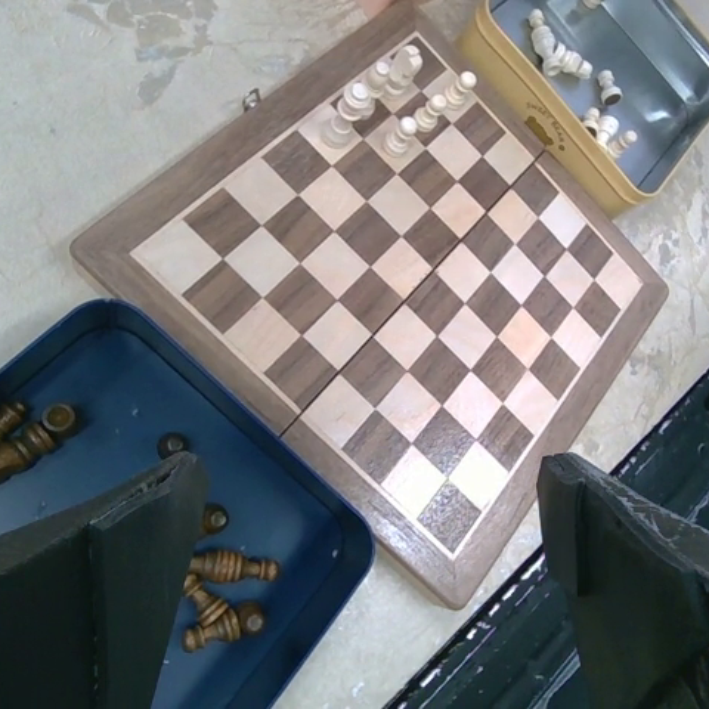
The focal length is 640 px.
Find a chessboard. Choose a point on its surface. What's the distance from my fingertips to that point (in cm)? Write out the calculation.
Where the fingertips would meet: pixel (379, 468), depth ≈ 14.8 cm
Chessboard: pixel (414, 299), depth ≈ 38.7 cm
Ahead = object depth − fingertip depth = 38.7 − 14.8 = 23.9 cm
Right of the fingertips ≈ 0.9 cm
Down from the fingertips ≈ -6.2 cm
Distance = √(ahead² + right² + down²) = √(23.9² + 0.9² + (-6.2)²) = 24.7 cm
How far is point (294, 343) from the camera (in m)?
0.350
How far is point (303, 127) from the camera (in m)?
0.382
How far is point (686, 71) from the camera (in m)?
0.540
